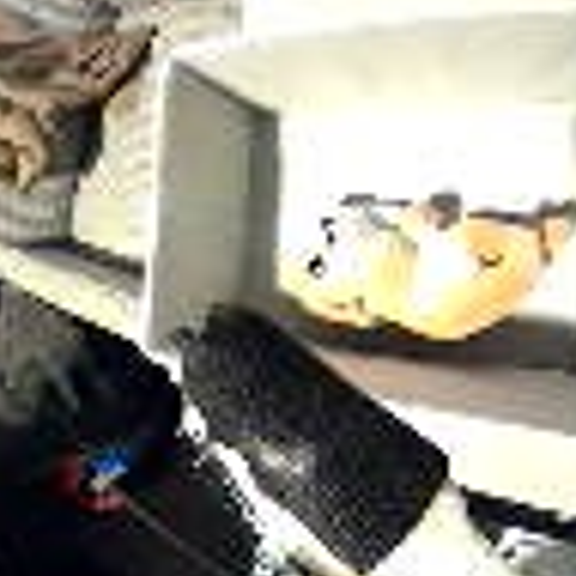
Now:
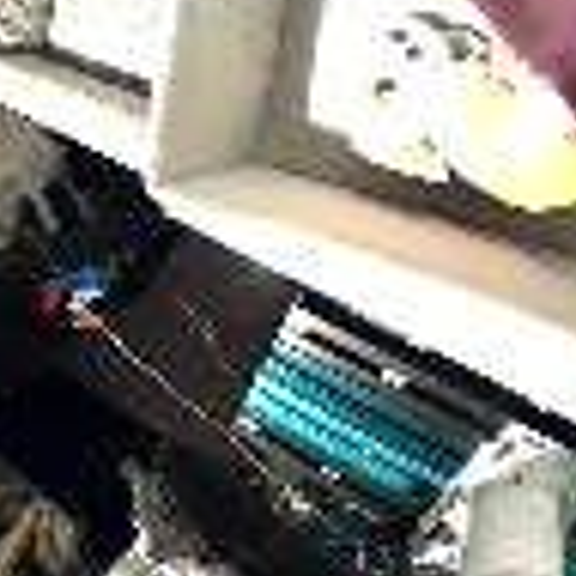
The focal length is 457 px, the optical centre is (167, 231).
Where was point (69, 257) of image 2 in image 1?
[93, 433]
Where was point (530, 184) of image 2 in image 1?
[451, 318]
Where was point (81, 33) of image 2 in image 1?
[96, 228]
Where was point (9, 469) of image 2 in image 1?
out of view
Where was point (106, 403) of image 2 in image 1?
out of view
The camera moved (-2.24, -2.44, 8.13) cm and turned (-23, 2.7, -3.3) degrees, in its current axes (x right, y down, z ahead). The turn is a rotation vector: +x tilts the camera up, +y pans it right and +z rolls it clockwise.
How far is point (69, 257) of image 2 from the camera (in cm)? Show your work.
Match in image 1: (93, 433)
Lens distortion: too large to triangulate
Depth by eye ≈ 90.1 cm
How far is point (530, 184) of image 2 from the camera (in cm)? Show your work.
Match in image 1: (451, 318)
Lens distortion: too large to triangulate
Depth by eye ≈ 21.7 cm
